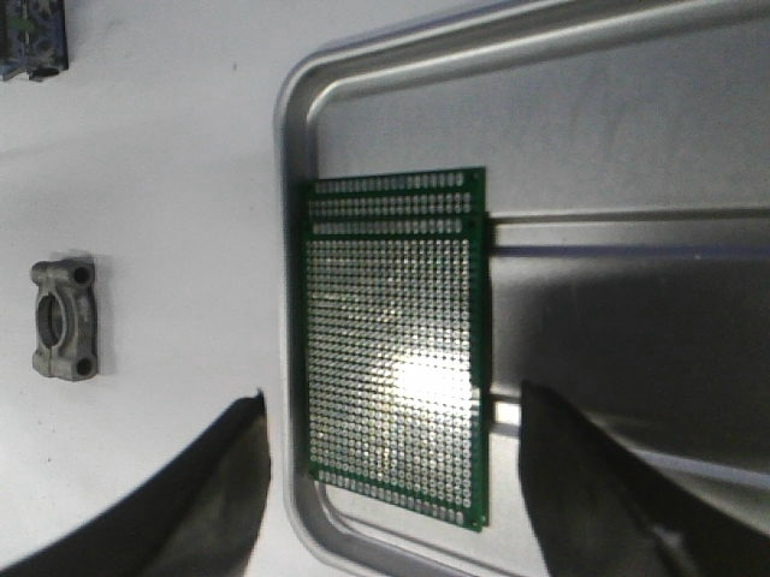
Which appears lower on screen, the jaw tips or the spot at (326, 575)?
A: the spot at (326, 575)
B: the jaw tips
A
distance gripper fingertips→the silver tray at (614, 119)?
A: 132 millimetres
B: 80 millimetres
B
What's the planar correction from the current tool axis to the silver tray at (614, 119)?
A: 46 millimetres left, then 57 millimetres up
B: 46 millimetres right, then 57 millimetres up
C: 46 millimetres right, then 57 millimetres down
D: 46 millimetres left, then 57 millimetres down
B
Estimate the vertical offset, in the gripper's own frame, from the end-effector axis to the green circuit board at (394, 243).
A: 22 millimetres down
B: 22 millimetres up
B
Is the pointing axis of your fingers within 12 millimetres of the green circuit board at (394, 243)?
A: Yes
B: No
B
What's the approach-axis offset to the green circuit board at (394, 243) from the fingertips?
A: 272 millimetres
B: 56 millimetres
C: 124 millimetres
B
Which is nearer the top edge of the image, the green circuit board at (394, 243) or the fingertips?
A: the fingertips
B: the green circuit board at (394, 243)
B
